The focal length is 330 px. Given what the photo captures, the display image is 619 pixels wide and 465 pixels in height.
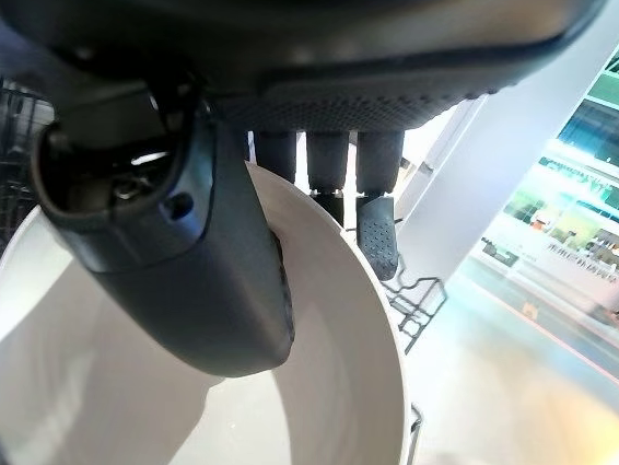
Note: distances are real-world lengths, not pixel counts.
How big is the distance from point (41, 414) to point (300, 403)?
0.104 metres

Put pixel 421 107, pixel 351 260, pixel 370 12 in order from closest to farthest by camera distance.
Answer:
pixel 370 12 < pixel 421 107 < pixel 351 260

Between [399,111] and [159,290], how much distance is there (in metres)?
0.061

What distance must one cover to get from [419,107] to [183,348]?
77 millimetres

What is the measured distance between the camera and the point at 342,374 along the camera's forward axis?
11.4 cm

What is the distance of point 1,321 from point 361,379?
0.133 meters

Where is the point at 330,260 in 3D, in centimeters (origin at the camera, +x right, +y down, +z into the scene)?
(0.7, 1.0, 11.0)

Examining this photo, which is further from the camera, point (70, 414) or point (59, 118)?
point (70, 414)

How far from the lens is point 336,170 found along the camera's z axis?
12.4 cm

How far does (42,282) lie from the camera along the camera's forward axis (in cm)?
12.2

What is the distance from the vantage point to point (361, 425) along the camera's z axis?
0.355 feet

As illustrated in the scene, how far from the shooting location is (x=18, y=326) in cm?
12.0

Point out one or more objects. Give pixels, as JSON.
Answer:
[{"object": "white plate", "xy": [165, 441]}]

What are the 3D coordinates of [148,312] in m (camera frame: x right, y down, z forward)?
(-0.034, 0.017, 0.067)

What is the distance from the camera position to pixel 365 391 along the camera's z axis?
0.108 m

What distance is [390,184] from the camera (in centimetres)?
13.1

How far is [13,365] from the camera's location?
0.395 ft

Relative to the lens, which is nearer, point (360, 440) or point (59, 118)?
point (59, 118)
